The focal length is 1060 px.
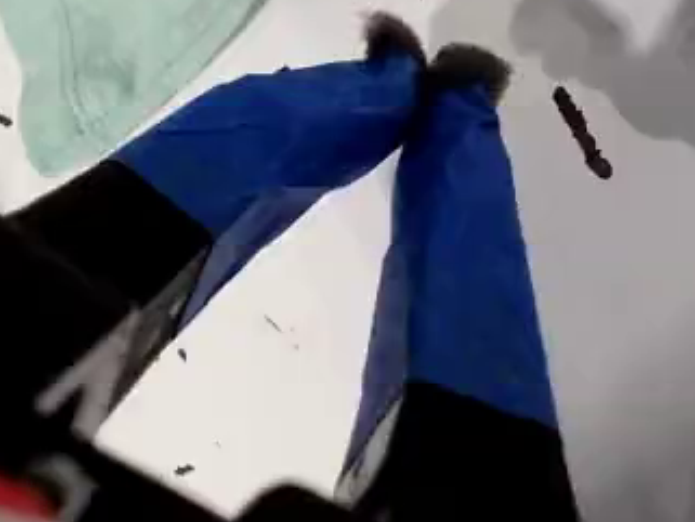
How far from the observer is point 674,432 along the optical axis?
0.17 meters

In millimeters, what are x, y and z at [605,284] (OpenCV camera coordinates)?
(40, 4, 164)

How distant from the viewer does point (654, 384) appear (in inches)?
6.47

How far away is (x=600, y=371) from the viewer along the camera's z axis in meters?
0.17

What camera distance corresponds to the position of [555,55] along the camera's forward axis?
15.5cm

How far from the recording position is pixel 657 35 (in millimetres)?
144

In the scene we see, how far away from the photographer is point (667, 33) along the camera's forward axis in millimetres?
143

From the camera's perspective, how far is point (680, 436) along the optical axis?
0.16m

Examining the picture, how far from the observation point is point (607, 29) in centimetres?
14.9

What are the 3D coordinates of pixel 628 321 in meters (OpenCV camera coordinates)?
(0.044, 0.009, 0.163)

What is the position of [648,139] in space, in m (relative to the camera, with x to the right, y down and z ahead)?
(0.044, -0.017, 0.150)

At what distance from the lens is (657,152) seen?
0.493 feet
